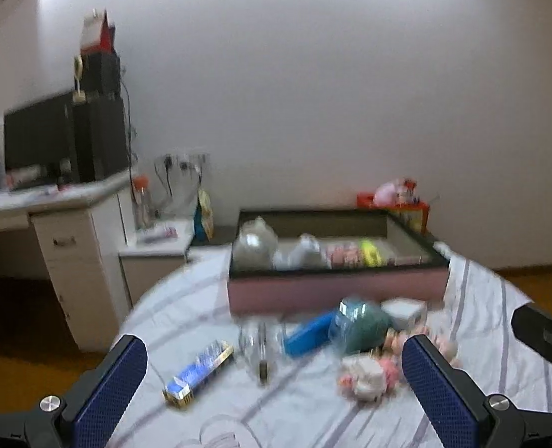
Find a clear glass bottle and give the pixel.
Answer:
[259, 344]

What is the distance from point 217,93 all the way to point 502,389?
1.469 meters

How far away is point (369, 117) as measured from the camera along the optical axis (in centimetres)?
142.3

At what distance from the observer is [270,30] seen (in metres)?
1.264

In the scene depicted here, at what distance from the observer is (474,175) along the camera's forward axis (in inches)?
60.63

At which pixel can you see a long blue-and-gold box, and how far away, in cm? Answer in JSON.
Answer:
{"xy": [199, 372], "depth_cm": 23.9}

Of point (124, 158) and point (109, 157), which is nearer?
point (109, 157)

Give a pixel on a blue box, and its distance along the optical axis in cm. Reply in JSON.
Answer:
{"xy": [309, 333], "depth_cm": 28.7}

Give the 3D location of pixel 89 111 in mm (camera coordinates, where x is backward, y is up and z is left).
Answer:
(-1023, 467, 741)

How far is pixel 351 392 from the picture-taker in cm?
22.9

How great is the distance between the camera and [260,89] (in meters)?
1.359

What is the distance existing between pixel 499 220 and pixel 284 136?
4.855 ft

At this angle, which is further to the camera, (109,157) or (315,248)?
(109,157)

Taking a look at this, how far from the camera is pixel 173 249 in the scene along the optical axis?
3.907ft

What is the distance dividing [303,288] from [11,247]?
87.94 inches

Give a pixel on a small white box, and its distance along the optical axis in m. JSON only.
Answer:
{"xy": [404, 312], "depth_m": 0.296}

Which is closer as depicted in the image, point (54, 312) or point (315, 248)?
point (315, 248)

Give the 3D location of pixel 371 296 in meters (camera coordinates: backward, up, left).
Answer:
(-0.352, -0.086, -0.116)

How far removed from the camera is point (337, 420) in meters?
0.201

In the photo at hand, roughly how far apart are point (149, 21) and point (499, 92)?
1975 millimetres

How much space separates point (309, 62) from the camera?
132.6 centimetres
